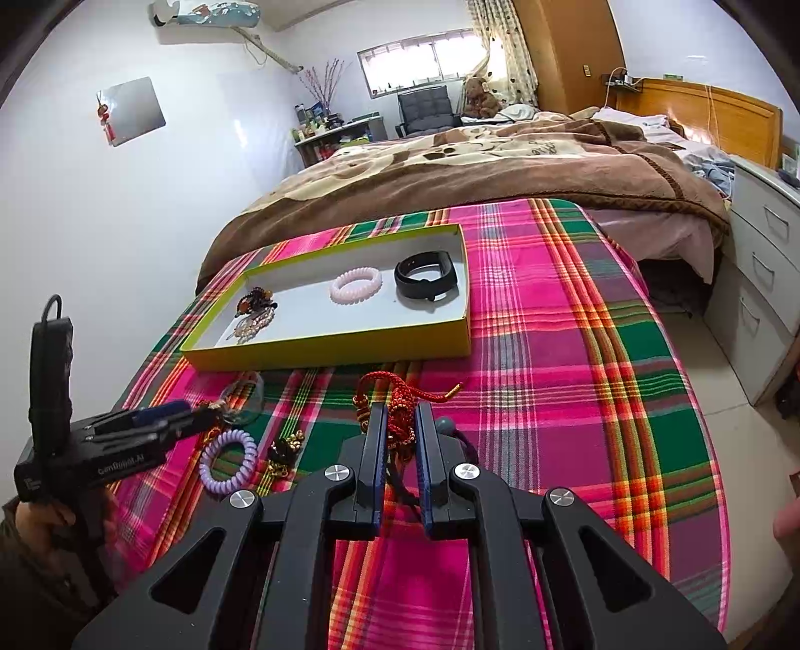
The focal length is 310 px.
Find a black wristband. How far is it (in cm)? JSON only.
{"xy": [420, 290], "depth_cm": 25.2}
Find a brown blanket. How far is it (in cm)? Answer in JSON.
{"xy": [590, 163], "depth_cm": 61.3}
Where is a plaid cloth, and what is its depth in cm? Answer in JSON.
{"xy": [579, 396], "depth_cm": 15.6}
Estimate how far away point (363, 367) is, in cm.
22.2
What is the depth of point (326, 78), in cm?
214.3
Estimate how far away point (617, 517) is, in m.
0.099
